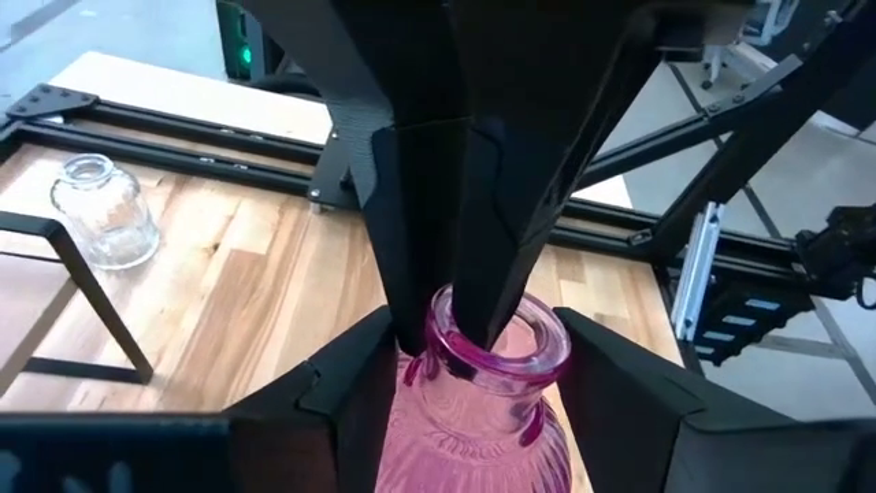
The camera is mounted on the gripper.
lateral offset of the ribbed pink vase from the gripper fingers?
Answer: left by 0.003 m
